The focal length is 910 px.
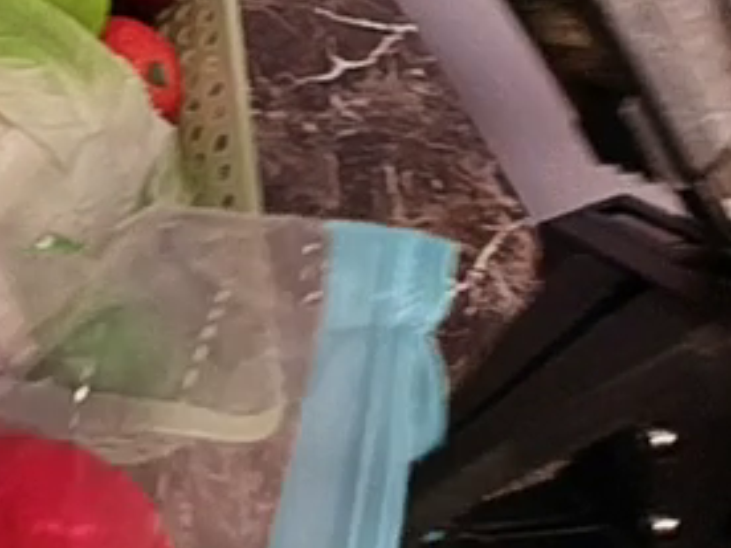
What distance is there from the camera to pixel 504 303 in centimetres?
61.2

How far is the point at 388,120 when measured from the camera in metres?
0.609

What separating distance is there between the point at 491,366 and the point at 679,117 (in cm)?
6.2

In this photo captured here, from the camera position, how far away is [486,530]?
7.01 inches

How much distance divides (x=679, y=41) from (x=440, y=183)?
482 mm

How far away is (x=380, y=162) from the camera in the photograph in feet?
1.899

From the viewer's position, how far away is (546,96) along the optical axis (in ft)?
2.364

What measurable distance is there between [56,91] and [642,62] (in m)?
0.199

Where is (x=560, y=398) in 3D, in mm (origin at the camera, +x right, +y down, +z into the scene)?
(35, 22, 161)

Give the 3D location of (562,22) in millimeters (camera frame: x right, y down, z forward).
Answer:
(33, -42, 145)

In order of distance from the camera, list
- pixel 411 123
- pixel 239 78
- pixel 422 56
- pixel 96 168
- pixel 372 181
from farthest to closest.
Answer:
pixel 422 56 → pixel 411 123 → pixel 372 181 → pixel 239 78 → pixel 96 168

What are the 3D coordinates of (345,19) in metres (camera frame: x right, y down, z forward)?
(-0.013, -0.181, 0.633)

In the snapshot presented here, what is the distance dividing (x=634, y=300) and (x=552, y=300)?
1.9 centimetres

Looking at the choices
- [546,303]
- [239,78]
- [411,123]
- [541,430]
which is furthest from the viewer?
[411,123]

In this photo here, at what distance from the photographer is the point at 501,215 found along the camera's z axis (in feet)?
2.166

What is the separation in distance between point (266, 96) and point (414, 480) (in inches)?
15.62

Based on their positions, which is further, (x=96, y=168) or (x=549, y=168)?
(x=549, y=168)

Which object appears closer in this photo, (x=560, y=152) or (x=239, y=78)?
(x=239, y=78)

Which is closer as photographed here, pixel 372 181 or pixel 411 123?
pixel 372 181

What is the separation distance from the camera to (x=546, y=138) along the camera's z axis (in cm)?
72.7

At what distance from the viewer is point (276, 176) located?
0.503 metres

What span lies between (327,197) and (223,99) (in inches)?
5.96

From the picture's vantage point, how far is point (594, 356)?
0.165 metres
